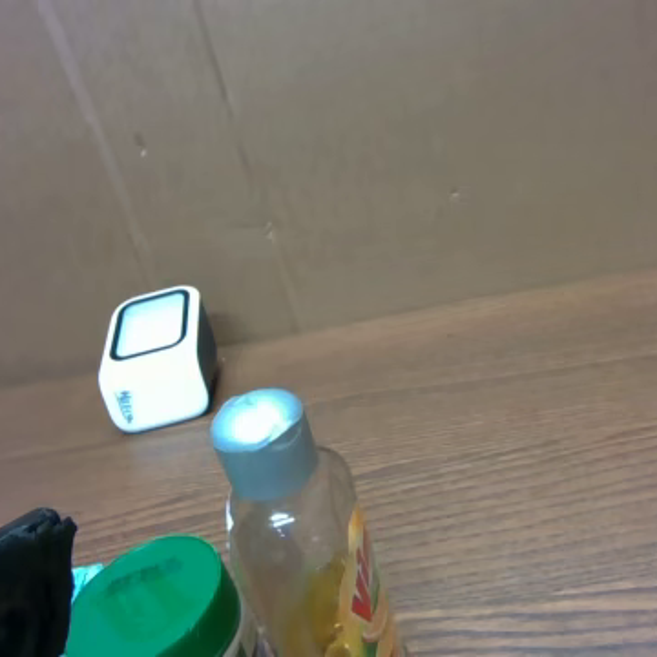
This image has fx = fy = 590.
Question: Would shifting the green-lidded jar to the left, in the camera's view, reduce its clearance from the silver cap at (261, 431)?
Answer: No.

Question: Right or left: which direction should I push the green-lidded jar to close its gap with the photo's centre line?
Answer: Right.

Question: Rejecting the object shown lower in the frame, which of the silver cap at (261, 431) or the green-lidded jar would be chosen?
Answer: The silver cap.

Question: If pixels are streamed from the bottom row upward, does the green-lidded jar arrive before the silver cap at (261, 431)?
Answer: Yes.

